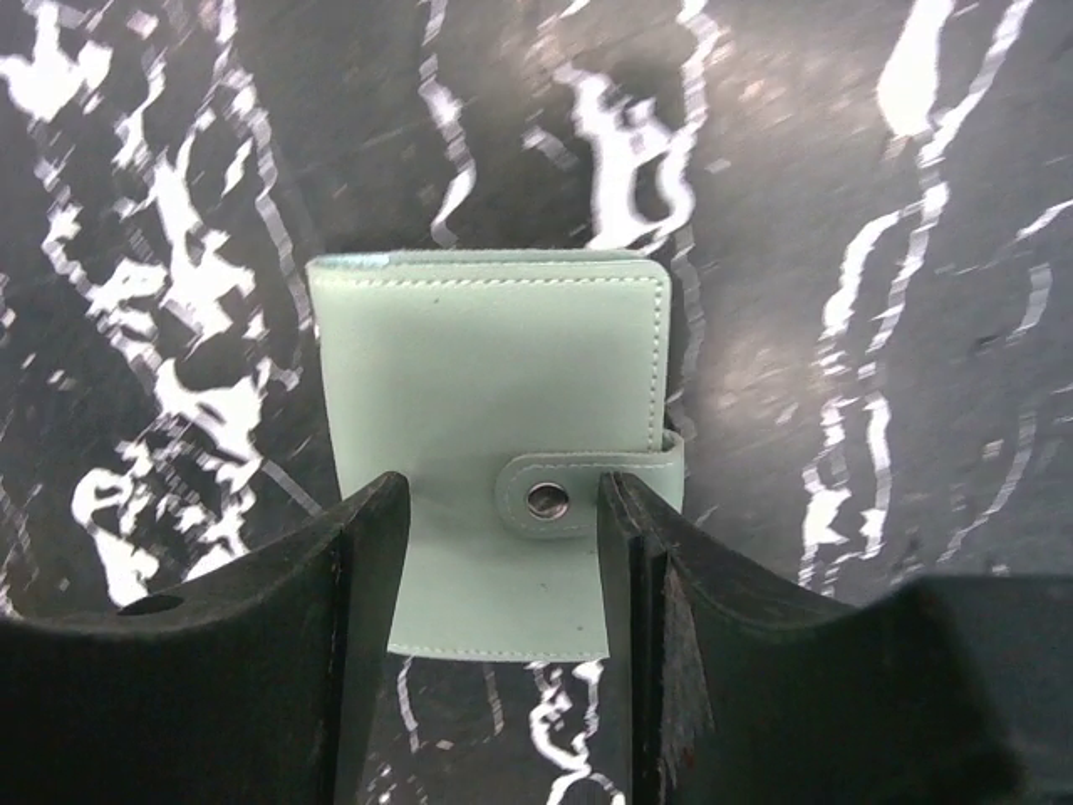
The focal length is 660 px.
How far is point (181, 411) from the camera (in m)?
0.172
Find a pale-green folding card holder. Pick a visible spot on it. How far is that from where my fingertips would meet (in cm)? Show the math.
Where the fingertips would meet: at (501, 483), depth ≈ 14.9 cm
Pale-green folding card holder: at (493, 376), depth ≈ 14.1 cm
Ahead = object depth − fingertip depth = 14.1 − 14.9 = -0.8 cm
Right of the fingertips ≈ -0.1 cm
Down from the fingertips ≈ -2.4 cm
Straight-line distance = √(ahead² + right² + down²) = √((-0.8)² + (-0.1)² + (-2.4)²) = 2.5 cm
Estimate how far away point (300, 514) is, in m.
0.181
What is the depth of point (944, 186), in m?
0.132
